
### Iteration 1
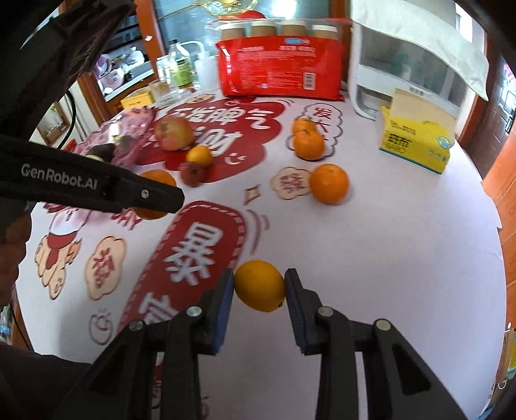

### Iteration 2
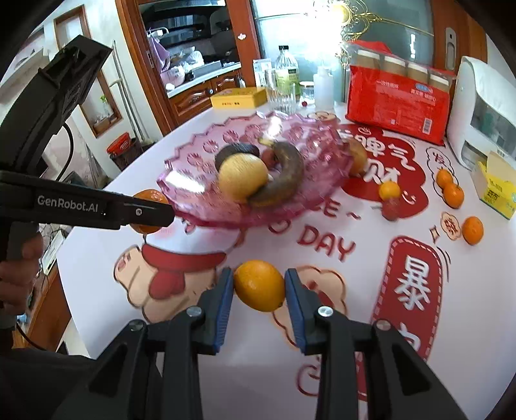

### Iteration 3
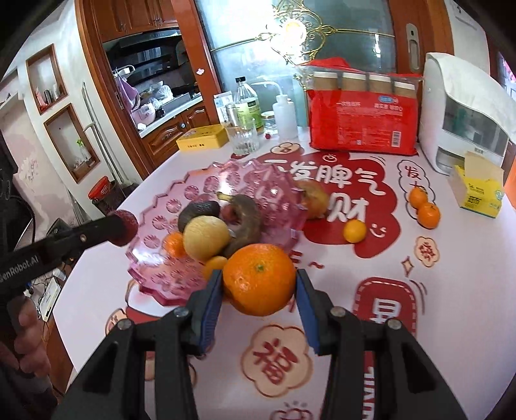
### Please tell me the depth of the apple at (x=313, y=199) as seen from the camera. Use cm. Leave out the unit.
27.7

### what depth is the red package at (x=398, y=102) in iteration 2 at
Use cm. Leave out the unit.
31.1

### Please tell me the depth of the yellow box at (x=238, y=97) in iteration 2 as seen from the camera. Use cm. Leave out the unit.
54.0

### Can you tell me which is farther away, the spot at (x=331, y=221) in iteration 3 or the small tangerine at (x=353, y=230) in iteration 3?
spot at (x=331, y=221) in iteration 3

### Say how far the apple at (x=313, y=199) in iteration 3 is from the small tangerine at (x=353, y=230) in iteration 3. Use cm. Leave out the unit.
7.4

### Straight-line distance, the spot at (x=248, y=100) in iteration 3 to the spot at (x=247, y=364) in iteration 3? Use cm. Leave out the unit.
62.1

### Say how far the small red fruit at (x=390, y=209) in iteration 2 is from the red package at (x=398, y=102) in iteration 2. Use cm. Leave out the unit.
31.6

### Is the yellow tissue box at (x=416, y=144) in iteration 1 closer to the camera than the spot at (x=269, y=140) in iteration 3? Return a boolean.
true

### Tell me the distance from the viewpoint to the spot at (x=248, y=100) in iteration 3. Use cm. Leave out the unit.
51.0

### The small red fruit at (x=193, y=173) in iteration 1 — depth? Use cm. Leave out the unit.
23.3

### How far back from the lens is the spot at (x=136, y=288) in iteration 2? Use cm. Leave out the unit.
23.0

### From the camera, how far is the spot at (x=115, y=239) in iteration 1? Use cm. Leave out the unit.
21.3

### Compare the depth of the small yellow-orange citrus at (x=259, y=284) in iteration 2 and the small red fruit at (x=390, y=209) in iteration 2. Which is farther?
small red fruit

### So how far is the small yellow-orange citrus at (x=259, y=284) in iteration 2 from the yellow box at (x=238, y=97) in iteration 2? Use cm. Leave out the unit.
61.6

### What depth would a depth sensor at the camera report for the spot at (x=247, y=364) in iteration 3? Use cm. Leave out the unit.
18.7

